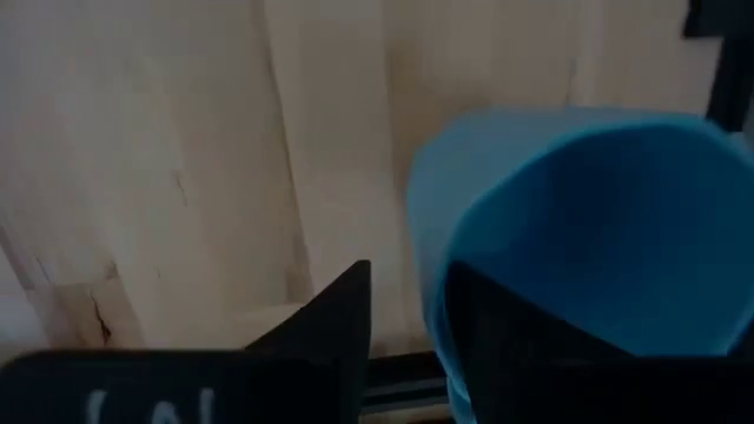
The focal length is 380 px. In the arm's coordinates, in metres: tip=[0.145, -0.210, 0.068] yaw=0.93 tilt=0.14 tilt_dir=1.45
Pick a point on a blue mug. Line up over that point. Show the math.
Blue mug: at (577, 237)
Going straight down, the gripper lands at: (415, 282)
Gap right in the image ≈ 0.079 m
Gap up in the image ≈ -0.004 m
Image right, in the arm's axes = (cos(yaw), sin(yaw)) = (cos(0.93), sin(0.93)) = (0.598, 0.802)
Image up, in the arm's axes = (-sin(yaw), cos(yaw)) = (-0.802, 0.598)
Move = gap right × image right + gap up × image up = 0.079 × (0.598, 0.802) + (-0.004) × (-0.802, 0.598) = (0.050, 0.061) m
Target = tip + move = (0.145, -0.210) + (0.050, 0.061) = (0.195, -0.149) m
Length of the move = √(0.050² + 0.061²) = 0.079 m
Lined up to begin with (within 0.02 m)? 0.079 ≥ 0.02, so no
